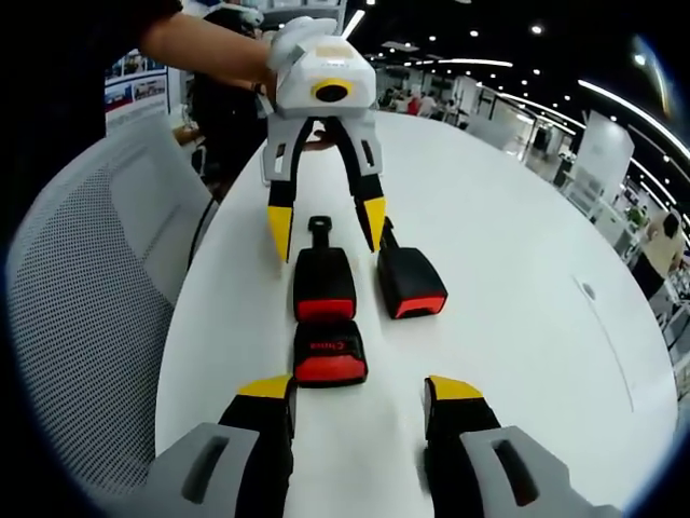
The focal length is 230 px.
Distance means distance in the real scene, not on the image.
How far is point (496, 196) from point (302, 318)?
501mm

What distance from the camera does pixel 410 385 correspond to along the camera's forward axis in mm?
158

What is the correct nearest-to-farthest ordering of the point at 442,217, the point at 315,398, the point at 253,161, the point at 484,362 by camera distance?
the point at 315,398, the point at 484,362, the point at 442,217, the point at 253,161

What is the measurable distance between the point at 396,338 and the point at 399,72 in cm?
607.6

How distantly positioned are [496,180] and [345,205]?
1.614 feet

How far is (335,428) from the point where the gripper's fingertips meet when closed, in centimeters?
5.5

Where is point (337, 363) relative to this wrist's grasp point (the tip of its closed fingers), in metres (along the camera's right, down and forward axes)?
(-0.013, 0.002, 0.016)

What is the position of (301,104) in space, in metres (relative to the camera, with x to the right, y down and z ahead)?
(-0.040, -0.127, 0.143)

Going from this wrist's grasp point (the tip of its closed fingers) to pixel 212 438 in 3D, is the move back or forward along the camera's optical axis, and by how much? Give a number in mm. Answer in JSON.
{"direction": "back", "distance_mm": 80}

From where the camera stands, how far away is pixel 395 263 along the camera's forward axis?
21.0 cm

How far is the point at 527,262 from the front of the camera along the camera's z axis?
0.281 m

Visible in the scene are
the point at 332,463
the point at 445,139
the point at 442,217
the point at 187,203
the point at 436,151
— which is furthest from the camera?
the point at 445,139

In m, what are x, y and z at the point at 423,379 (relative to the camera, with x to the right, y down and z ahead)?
(0.057, 0.090, 0.162)

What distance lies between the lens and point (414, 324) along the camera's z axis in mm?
199

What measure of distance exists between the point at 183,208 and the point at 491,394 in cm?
42.7

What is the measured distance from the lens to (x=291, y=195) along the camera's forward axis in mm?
181

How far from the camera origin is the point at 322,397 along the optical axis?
0.485 ft

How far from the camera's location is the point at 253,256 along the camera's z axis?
24.0cm

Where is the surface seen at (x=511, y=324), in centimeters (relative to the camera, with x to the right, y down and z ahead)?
(17.6, 6.3, 20.2)

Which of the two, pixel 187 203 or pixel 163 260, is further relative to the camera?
pixel 187 203

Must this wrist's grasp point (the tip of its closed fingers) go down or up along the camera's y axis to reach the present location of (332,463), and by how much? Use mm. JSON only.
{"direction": "down", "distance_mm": 72}

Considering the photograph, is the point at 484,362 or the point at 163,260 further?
the point at 163,260

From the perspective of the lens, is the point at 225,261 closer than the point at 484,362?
No

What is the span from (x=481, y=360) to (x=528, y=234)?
31.6 cm

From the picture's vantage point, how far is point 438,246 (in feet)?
0.918

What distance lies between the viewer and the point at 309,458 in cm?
11.4

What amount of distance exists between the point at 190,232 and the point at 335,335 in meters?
0.270
